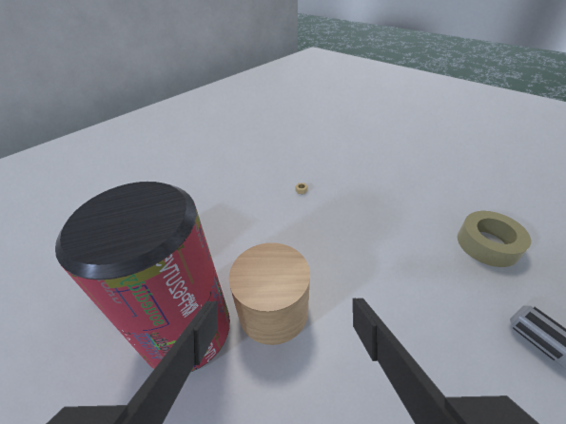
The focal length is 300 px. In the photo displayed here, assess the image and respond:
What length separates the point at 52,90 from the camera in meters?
0.481

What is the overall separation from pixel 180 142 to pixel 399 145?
0.315 meters

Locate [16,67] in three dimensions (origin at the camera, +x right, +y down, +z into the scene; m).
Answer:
(-0.389, -0.212, 0.438)

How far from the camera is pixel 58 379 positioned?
0.210m

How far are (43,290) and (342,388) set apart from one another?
0.856ft

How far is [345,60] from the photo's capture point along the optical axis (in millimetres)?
693

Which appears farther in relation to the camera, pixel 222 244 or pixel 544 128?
pixel 544 128

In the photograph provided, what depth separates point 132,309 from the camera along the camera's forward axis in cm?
14.5

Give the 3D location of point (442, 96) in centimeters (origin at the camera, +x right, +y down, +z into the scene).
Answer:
(28.5, -20.7, 53.0)

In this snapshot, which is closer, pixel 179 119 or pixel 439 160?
pixel 439 160

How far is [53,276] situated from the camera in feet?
0.898

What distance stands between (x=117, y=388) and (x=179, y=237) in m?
0.140

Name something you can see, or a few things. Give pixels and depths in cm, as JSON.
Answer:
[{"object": "cylinder", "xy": [271, 292], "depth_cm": 19.7}, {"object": "can", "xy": [144, 264], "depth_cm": 13.1}, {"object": "nut", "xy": [302, 188], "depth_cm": 34.3}]

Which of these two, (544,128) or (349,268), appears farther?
(544,128)

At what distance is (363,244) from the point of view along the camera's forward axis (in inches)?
11.35

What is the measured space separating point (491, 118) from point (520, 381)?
0.409 m

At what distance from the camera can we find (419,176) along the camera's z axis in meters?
0.363

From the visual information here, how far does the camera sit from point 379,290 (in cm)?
25.2
